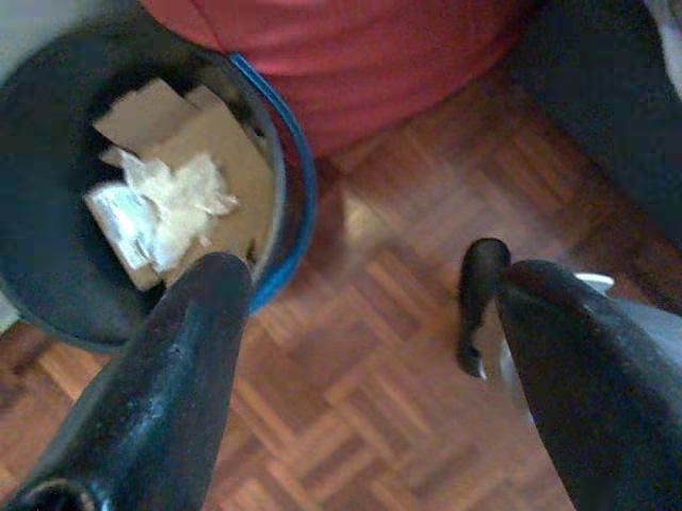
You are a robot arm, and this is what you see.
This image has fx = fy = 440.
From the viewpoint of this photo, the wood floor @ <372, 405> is 0.64 metres away.
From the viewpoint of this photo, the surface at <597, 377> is 0.07 metres away.
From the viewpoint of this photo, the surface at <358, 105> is 0.50 metres away.
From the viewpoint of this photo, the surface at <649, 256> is 0.60 metres away.
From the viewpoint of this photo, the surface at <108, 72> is 0.40 metres away.
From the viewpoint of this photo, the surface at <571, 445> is 0.07 metres away.
